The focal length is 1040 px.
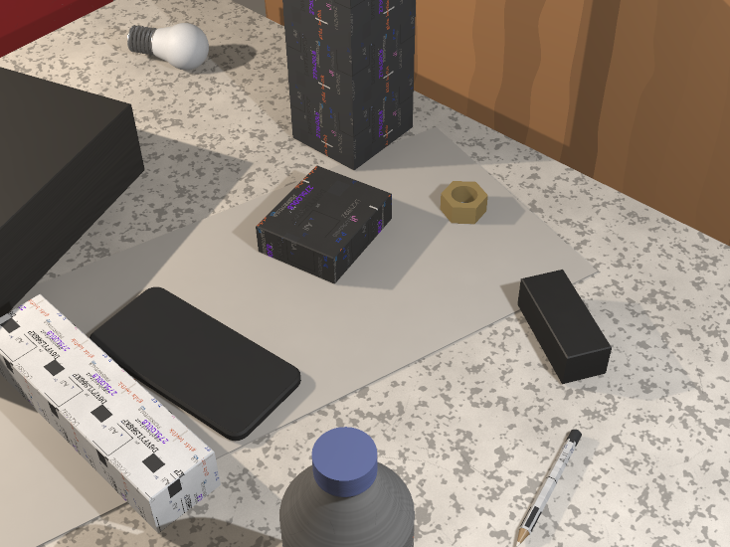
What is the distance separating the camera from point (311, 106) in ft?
2.82

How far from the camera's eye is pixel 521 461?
2.175 ft

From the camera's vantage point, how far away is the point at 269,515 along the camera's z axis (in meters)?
0.64

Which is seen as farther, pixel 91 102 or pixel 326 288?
pixel 91 102

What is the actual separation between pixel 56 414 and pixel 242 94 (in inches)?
15.63

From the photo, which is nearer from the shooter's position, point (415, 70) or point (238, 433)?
point (238, 433)

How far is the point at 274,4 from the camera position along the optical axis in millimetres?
1253

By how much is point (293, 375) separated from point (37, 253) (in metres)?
0.22

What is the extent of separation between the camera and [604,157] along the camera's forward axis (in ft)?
3.37

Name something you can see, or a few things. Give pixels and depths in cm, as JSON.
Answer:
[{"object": "bulb", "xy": [171, 44], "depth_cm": 95.3}, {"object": "phone", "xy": [197, 362], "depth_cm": 71.2}, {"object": "nut", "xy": [466, 209], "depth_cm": 81.1}, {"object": "box", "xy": [101, 412], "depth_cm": 64.7}]

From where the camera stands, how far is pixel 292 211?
0.79m

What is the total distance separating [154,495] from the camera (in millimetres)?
604

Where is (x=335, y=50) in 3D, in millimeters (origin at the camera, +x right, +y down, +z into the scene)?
(-23, -171, 800)

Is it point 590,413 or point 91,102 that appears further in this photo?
point 91,102

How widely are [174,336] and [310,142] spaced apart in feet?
0.79

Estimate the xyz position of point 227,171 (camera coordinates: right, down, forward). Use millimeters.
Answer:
(-116, -86, 874)

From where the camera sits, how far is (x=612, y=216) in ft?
2.72

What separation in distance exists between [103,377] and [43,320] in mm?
71
